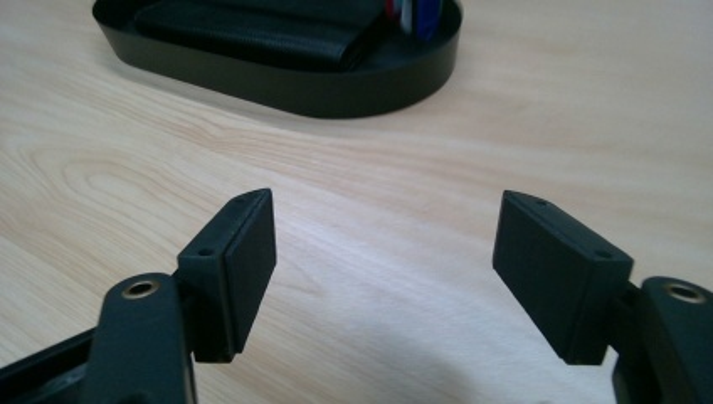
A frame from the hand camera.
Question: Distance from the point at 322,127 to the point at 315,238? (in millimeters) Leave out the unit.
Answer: 81

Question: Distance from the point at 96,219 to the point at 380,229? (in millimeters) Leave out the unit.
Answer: 139

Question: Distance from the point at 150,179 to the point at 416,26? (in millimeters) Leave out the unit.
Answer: 209

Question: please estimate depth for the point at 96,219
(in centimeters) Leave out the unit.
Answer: 17.7

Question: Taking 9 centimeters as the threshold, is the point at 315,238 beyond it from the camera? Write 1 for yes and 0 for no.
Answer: 1

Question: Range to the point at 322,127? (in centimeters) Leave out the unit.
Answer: 22.0

